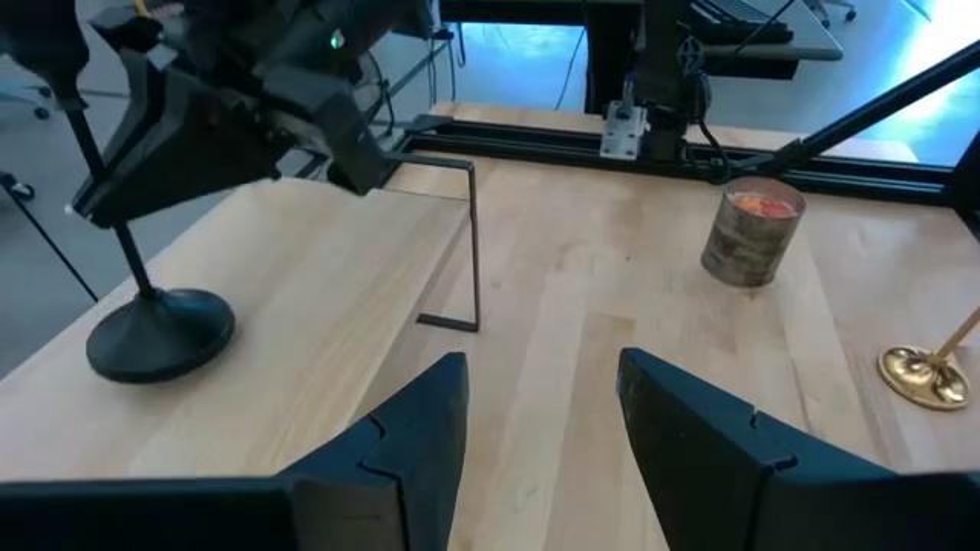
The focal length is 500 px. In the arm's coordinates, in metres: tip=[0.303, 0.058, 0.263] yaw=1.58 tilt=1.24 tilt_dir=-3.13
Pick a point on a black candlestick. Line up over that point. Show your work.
Black candlestick: at (161, 332)
Going straight down, the gripper lands: below the picture
Error right in the picture ≈ -0.191 m
Error up in the picture ≈ 0.113 m
Picture right, in the arm's axes = (cos(yaw), sin(yaw)) = (cos(1.58), sin(1.58)) = (-0.009, 1.000)
Picture up, in the arm's axes = (-sin(yaw), cos(yaw)) = (-1.000, -0.009)
Move = error right · picture right + error up · picture up = -0.191 · (-0.009, 1.000) + 0.113 · (-1.000, -0.009) = (-0.111, -0.192) m
Goal = tip + move = (0.303, 0.058) + (-0.111, -0.192) = (0.192, -0.134) m
Length of the move = √((-0.111)² + (-0.192)²) = 0.222 m
Lined up before moving (within 0.02 m)? 0.222 ≥ 0.02, so no
